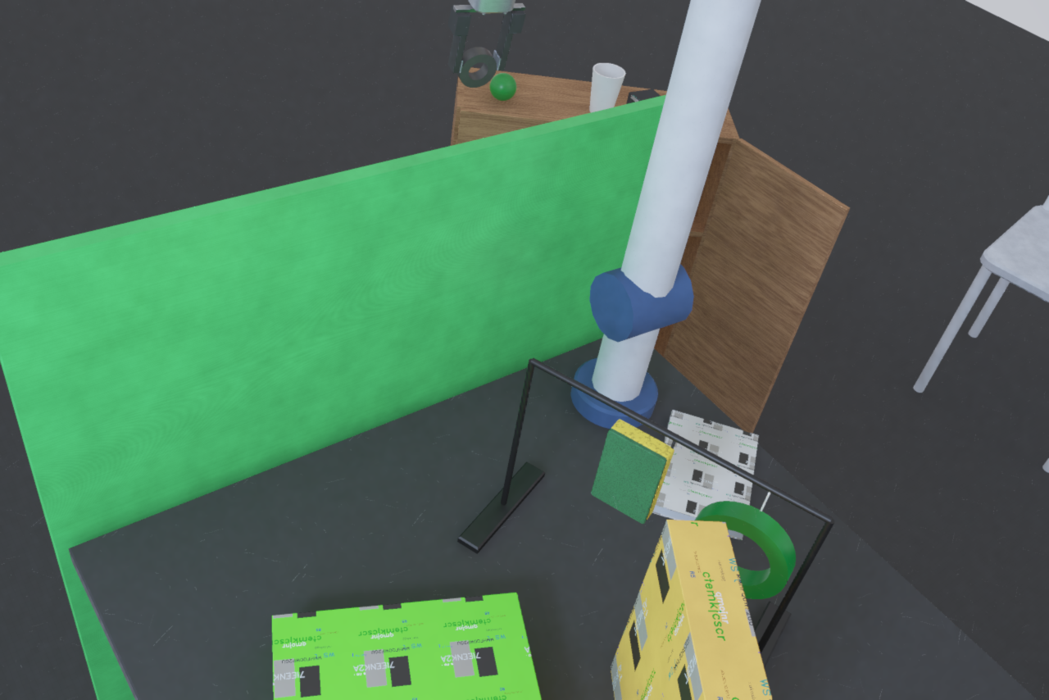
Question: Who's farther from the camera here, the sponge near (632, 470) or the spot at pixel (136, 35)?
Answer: The spot at pixel (136, 35).

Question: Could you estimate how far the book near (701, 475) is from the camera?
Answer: Approximately 1.34 meters.

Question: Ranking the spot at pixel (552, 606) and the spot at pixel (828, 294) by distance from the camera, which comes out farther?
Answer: The spot at pixel (828, 294).

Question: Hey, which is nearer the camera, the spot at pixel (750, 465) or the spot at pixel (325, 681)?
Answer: The spot at pixel (325, 681).

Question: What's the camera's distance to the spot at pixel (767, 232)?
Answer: Approximately 2.12 meters.

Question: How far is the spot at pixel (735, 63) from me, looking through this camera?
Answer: Approximately 1.06 meters.

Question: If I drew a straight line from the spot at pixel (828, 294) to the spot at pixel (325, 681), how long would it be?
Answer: Approximately 2.39 meters.

